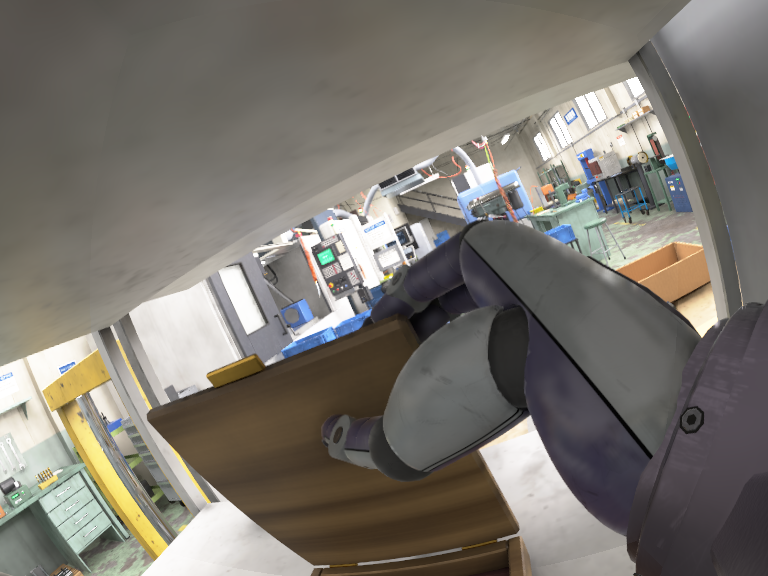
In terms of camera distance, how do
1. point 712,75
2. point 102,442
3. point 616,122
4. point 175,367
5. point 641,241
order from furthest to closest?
point 616,122 > point 641,241 > point 175,367 > point 102,442 > point 712,75

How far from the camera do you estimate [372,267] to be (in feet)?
23.330

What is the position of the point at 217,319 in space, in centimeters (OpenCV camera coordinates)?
(-128.6, 24.3, 269.2)

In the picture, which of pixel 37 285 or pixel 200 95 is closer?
pixel 200 95

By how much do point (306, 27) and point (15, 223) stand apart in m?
0.169

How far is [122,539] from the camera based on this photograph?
87.25 inches

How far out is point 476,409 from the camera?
8.1 centimetres

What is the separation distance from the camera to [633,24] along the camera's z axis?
208mm

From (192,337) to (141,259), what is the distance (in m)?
2.836

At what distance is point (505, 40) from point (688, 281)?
0.927 meters

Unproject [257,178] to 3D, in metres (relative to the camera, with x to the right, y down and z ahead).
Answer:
(-0.098, -0.085, 0.271)

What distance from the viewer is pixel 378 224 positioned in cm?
574.6

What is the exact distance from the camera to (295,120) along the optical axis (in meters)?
0.204

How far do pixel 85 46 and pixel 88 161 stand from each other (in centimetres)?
7.2

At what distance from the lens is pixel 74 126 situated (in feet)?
0.321

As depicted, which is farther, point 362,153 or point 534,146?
point 534,146

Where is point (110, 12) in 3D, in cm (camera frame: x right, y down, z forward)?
(-7.6, -7.7, 6.4)

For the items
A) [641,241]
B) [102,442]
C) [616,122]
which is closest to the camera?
[102,442]

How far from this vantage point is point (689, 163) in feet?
0.991

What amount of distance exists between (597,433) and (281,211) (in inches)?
16.28

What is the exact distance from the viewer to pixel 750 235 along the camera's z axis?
285 millimetres

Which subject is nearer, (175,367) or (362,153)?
(362,153)

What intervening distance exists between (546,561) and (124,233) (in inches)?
16.27
